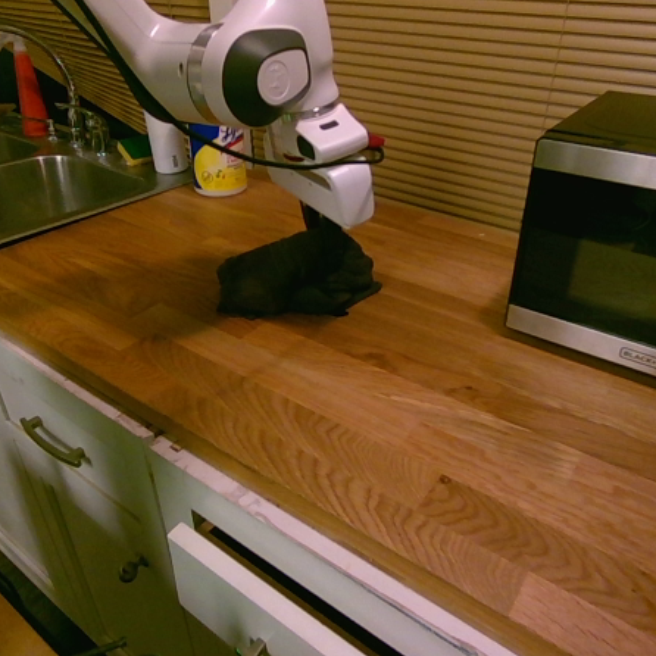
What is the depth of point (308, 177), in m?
0.677
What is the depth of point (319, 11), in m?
0.573
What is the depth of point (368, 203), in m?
0.628
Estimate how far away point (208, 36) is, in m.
0.523
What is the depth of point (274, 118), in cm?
55.3
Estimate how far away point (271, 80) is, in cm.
52.8
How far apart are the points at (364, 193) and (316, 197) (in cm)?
7.4
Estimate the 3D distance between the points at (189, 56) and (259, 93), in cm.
7.5
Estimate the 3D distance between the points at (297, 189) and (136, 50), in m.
0.236
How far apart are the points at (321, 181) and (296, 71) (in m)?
0.134
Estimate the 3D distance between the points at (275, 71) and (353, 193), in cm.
14.7
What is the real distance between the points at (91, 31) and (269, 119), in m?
0.173
